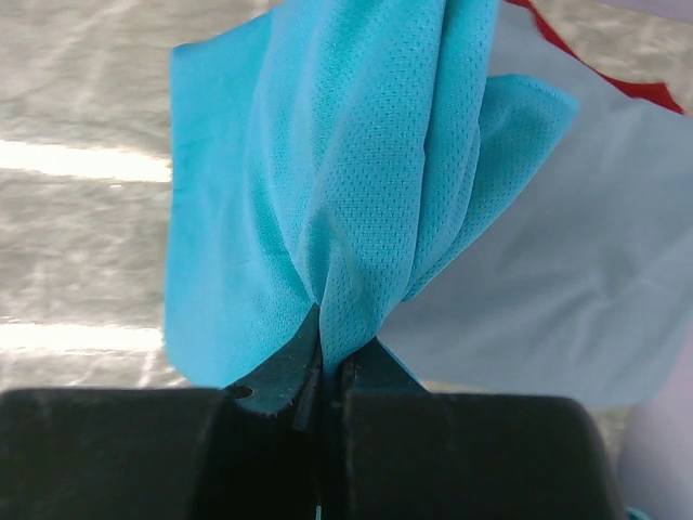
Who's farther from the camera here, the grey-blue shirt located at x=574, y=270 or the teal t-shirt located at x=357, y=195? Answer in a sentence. I'd go with the grey-blue shirt.
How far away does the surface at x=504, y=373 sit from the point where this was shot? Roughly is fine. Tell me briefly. Roughly 272 millimeters from the viewpoint.
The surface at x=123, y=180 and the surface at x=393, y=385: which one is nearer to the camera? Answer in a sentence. That's the surface at x=393, y=385.
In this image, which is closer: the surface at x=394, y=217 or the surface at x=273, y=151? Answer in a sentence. It's the surface at x=394, y=217.
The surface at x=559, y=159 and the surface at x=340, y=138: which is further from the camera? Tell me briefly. the surface at x=559, y=159
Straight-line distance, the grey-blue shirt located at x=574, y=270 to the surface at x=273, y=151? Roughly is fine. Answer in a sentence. That's roughly 212 millimeters.
